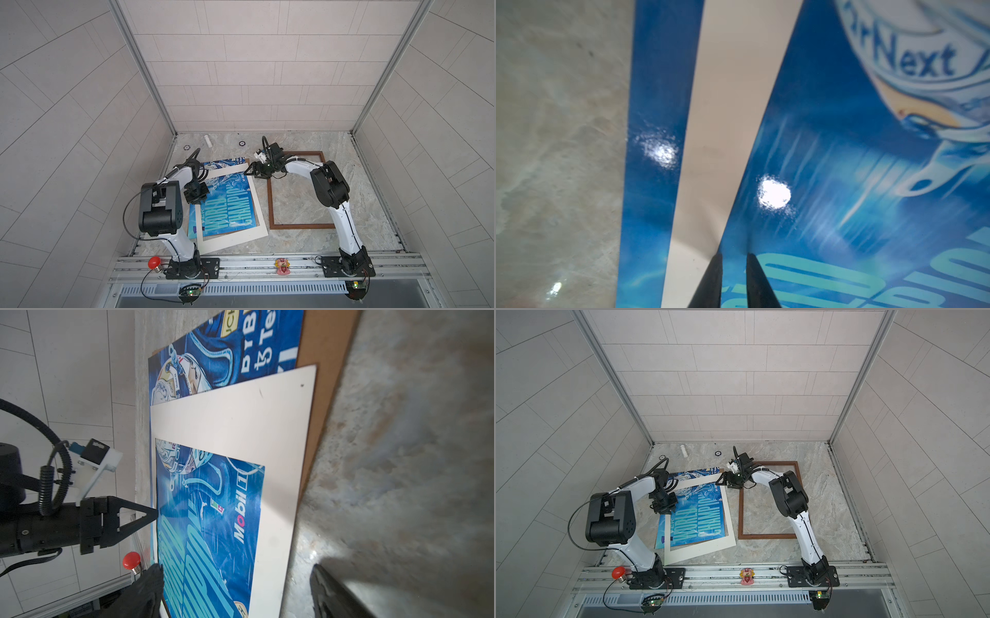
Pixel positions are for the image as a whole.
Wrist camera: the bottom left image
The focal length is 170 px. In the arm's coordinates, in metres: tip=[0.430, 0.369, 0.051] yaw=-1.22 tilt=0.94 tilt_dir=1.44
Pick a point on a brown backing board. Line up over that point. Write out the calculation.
Brown backing board: at (328, 350)
Spot straight below the gripper: (273, 554)
Gap right in the image ≈ 0.032 m
Gap up in the image ≈ 0.105 m
Image right, in the arm's axes = (cos(yaw), sin(yaw)) = (cos(-1.22), sin(-1.22)) = (0.344, -0.939)
Image up, in the arm's axes = (-sin(yaw), cos(yaw)) = (0.939, 0.344)
Move = gap right × image right + gap up × image up = 0.032 × (0.344, -0.939) + 0.105 × (0.939, 0.344) = (0.110, 0.006) m
New position = tip + move = (0.430, 0.369) + (0.110, 0.006) = (0.540, 0.375) m
Distance to move = √(0.110² + 0.006²) = 0.110 m
Lined up to begin with (within 0.02 m)? 0.110 ≥ 0.02, so no
